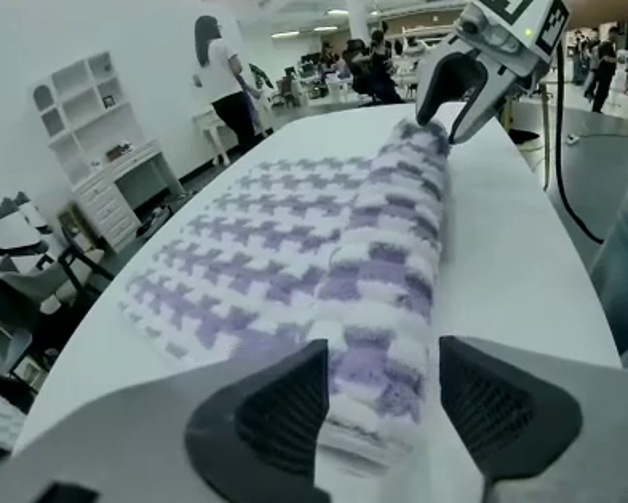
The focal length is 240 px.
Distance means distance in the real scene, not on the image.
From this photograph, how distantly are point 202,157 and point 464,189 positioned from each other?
376.2 cm

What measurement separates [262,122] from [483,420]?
4.291 metres

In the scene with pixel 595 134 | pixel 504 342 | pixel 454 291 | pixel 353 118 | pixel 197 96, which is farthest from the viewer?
pixel 197 96

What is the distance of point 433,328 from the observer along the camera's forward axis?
0.149 meters

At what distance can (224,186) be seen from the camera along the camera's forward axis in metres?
0.465

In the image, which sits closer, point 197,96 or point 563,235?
point 563,235

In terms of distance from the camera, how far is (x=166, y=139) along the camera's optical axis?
2875mm

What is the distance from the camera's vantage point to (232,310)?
0.215 meters

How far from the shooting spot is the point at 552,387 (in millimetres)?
52

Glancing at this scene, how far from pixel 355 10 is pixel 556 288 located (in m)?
5.015

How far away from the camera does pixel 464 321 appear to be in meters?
0.143

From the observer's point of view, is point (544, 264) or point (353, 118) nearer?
point (544, 264)

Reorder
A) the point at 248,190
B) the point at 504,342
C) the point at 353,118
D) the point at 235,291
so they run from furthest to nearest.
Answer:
the point at 353,118, the point at 248,190, the point at 235,291, the point at 504,342

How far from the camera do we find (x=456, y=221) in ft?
0.687

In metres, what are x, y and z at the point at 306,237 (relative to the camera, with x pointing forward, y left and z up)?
(0.255, 0.008, 0.015)

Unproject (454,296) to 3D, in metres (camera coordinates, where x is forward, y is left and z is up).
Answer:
(0.159, -0.102, -0.036)

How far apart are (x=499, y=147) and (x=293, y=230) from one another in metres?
0.331

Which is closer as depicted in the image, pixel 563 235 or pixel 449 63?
pixel 563 235

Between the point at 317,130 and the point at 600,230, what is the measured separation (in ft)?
5.149

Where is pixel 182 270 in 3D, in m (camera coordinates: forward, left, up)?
(0.291, 0.157, -0.025)

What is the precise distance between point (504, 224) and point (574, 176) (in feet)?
6.302

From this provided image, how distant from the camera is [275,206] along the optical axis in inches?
12.78

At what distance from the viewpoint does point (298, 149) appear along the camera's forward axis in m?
0.488
